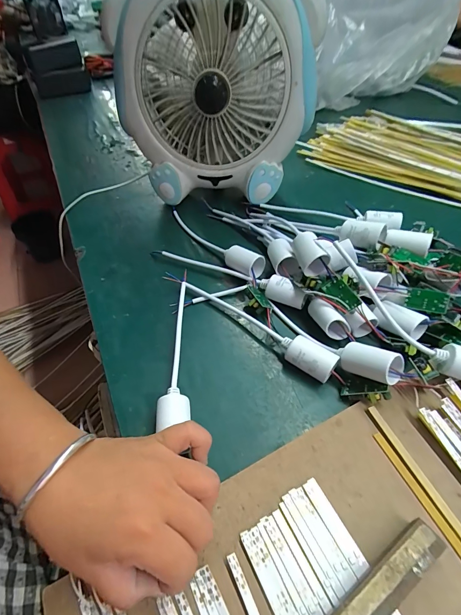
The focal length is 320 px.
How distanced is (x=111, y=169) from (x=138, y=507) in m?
0.585

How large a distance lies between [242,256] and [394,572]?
30.0 centimetres

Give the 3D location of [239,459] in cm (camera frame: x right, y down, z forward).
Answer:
(0.7, 12.5, 25.2)

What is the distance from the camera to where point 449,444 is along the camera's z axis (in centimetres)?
25.0

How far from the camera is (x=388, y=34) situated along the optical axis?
0.649m

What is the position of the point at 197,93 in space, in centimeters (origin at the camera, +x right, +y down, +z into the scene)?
(-4.0, -24.8, 38.0)

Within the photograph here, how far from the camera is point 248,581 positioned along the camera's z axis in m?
0.198

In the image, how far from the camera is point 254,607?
189mm

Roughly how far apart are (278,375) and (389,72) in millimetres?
724

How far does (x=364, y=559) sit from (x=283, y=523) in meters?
0.056

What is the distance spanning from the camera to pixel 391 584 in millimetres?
188

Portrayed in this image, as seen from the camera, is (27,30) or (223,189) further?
(27,30)

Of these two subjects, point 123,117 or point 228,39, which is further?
point 123,117

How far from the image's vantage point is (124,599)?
0.173 m

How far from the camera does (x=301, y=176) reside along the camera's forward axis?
55.4 cm

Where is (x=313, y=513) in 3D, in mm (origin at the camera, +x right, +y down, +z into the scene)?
(60, 151, 225)

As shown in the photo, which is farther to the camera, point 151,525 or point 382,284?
point 382,284

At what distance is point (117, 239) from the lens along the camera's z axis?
1.454 feet

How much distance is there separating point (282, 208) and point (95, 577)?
452 mm

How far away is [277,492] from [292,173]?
498 millimetres

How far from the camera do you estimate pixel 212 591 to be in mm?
193

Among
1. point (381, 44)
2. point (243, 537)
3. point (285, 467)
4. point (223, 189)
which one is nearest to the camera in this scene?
point (243, 537)

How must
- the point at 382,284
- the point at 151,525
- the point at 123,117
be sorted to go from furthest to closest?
the point at 123,117 > the point at 382,284 > the point at 151,525
